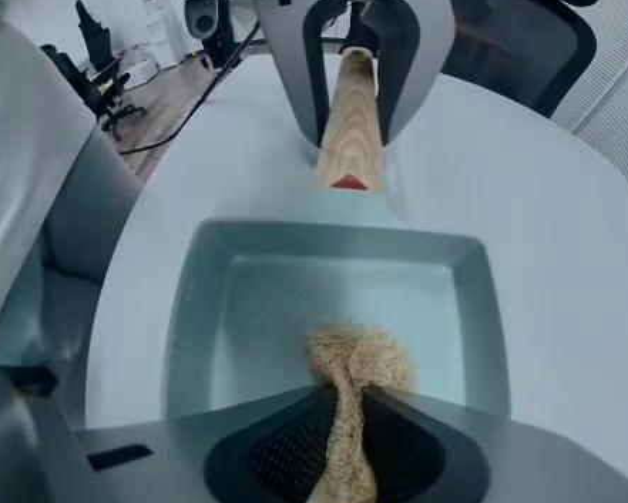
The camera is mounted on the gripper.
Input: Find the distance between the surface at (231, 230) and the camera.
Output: Roughly 12.1 cm
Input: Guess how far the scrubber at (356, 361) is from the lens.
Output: Roughly 8.8 cm
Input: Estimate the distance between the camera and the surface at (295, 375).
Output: Roughly 10.5 cm
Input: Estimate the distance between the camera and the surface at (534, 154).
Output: Roughly 18.8 cm
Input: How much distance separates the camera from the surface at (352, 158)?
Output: Roughly 11.6 cm
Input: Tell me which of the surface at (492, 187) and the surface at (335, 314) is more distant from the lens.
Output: The surface at (492, 187)
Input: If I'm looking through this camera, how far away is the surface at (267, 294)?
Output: Roughly 12.9 cm
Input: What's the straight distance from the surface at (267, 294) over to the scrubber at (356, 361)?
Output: Roughly 6.7 cm
